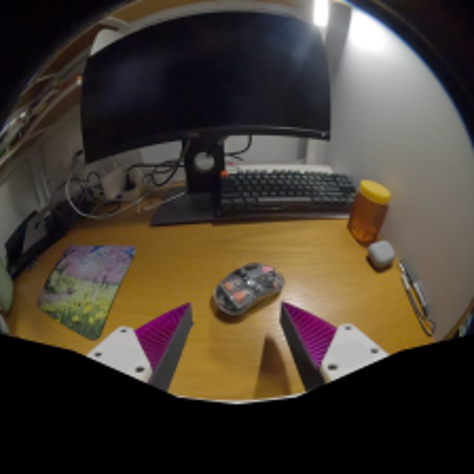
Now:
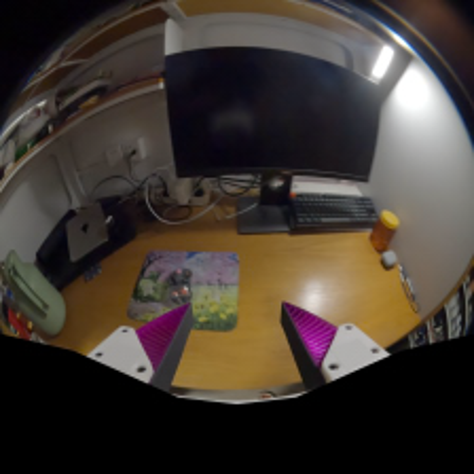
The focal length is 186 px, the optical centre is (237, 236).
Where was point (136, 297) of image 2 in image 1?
[45, 287]
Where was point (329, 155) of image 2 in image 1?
[252, 103]
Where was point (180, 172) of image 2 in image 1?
[90, 156]
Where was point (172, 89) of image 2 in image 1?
[86, 82]
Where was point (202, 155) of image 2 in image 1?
[102, 134]
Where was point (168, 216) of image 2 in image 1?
[96, 212]
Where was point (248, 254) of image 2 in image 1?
[148, 249]
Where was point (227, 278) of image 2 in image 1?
[112, 275]
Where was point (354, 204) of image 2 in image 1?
[319, 181]
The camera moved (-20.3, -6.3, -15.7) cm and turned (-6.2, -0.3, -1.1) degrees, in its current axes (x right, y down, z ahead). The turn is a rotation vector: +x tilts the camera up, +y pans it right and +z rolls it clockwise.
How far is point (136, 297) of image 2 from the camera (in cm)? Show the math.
Match in image 1: (45, 287)
Lens distortion: too large to triangulate
Depth by eye ≈ 39.0 cm
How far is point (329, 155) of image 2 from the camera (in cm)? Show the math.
Match in image 1: (252, 103)
Lens distortion: too large to triangulate
Depth by eye ≈ 40.5 cm
